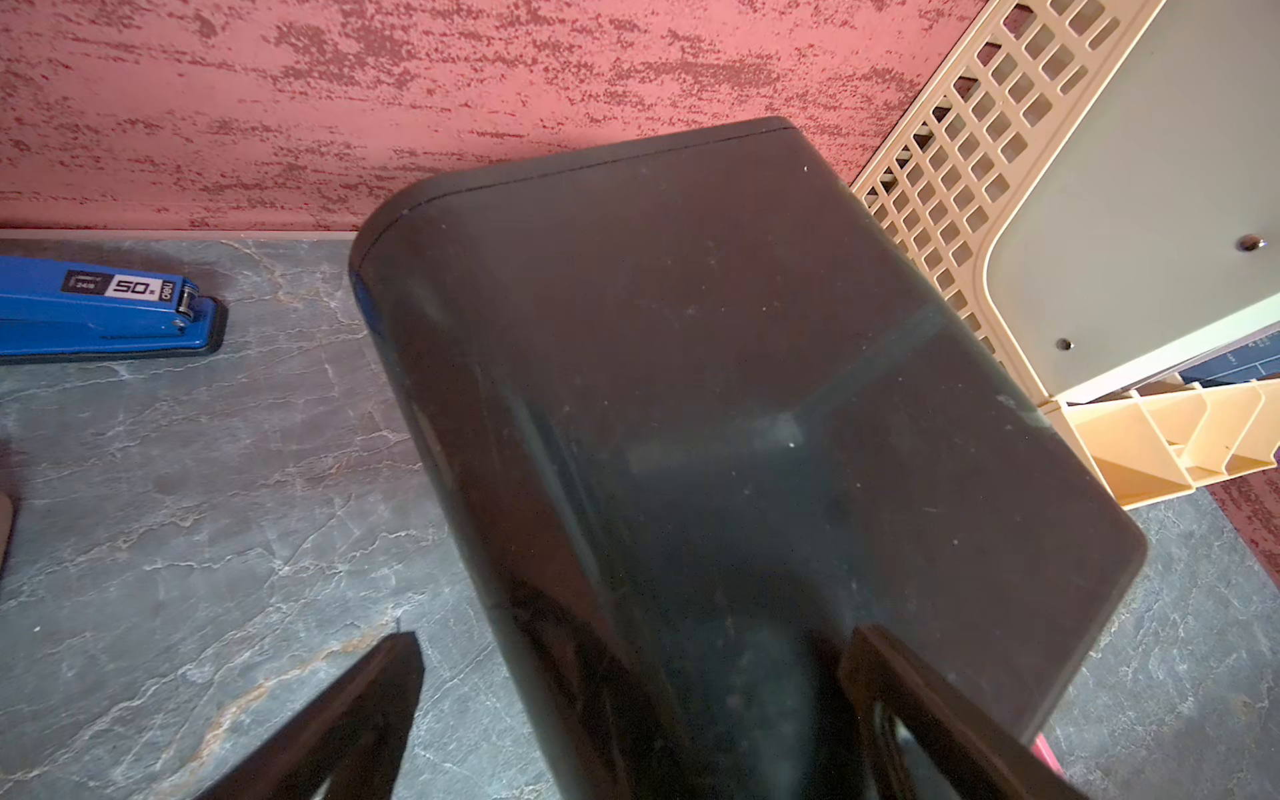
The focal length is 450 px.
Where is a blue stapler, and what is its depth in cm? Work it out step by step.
Location: (117, 326)
Edges: (113, 268), (113, 359)
Apparent span = 359 - 268 = 91 px
Physical span ≈ 5.0 cm
Distance = focal length · physical span / apparent span = 450 · 5.0 / 91 = 24.7 cm
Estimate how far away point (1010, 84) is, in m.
0.31
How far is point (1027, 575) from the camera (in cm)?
12.8
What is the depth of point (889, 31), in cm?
32.1
